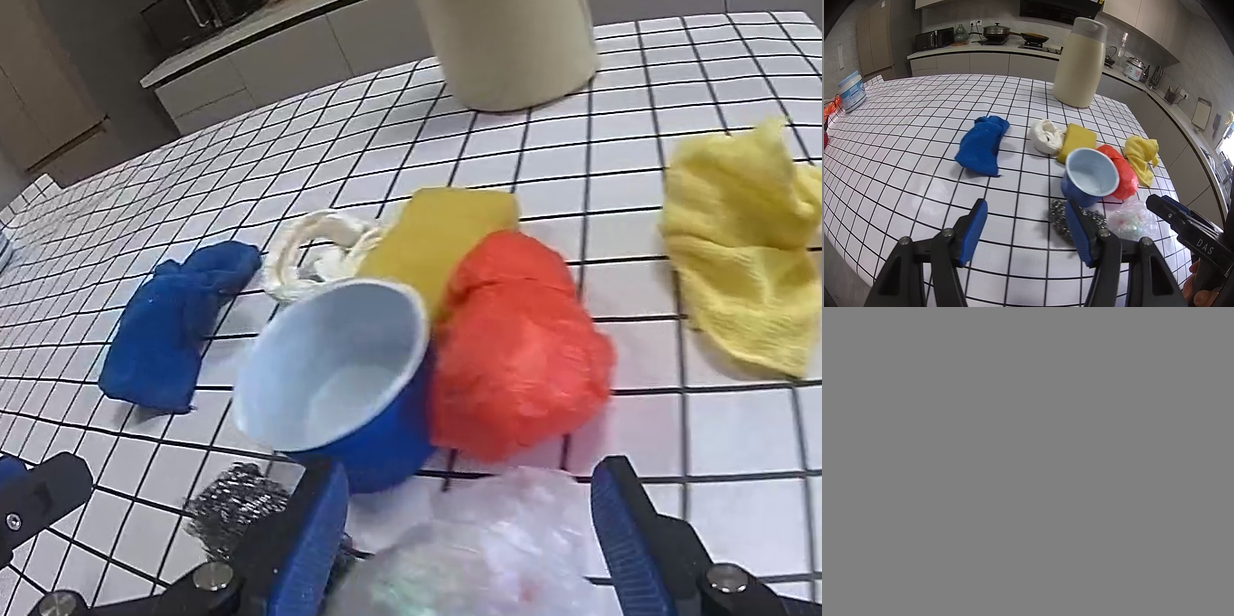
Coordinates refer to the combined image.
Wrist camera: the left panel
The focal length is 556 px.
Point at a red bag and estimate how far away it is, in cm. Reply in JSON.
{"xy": [519, 358], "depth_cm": 17.9}
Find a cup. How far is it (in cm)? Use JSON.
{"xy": [338, 385], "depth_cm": 25.8}
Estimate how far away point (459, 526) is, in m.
0.146
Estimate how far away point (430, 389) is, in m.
0.189
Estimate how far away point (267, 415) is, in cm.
21.7
